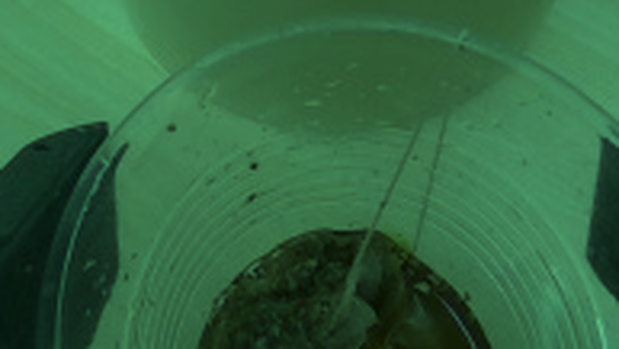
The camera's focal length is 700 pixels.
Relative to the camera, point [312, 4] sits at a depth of 5.2 inches.
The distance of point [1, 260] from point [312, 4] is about 3.3 inches.
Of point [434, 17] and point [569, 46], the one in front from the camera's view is point [434, 17].
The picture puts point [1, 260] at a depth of 2.6 inches.
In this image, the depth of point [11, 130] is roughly 7.3 inches.
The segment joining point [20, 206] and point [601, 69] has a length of 6.8 inches.
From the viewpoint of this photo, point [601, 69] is 7.8 inches away.
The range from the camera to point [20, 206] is 2.9 inches.
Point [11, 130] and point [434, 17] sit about 4.6 inches from each other.
